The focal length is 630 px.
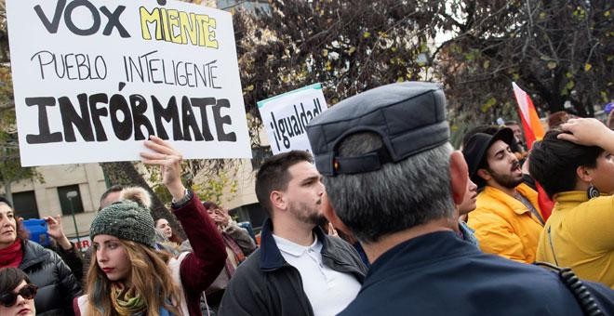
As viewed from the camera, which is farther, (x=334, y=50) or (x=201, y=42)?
(x=334, y=50)

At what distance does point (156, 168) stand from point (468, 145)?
36.4 ft

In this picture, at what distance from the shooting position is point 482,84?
10344 mm

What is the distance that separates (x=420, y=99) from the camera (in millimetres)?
1269

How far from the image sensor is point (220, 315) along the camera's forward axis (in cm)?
270

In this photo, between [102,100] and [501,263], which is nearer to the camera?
[501,263]

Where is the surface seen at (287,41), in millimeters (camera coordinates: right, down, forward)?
(-285, -1744, 9445)

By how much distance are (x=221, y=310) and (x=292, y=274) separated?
1.12ft

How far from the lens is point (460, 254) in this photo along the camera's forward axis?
123cm

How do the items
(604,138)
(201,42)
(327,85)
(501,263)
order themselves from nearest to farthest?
(501,263), (604,138), (201,42), (327,85)

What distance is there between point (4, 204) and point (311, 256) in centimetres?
233

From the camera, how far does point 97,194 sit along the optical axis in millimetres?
34219

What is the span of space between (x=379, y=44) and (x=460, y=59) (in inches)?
57.9

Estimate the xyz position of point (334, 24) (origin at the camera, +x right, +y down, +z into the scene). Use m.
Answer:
(0.39, -1.89, 8.96)

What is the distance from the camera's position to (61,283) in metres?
4.09

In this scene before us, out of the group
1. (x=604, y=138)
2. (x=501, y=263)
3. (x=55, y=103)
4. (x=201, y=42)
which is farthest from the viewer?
(x=201, y=42)

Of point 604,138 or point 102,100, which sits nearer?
point 604,138

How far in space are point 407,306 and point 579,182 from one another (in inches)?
71.2

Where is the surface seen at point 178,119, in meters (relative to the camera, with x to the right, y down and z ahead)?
(-0.69, -0.21, 3.41)

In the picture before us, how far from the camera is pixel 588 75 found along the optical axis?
9109 millimetres

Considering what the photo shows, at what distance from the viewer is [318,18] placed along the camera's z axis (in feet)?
30.4

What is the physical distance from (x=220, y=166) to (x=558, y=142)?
8.34 metres

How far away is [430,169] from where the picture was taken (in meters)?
1.28
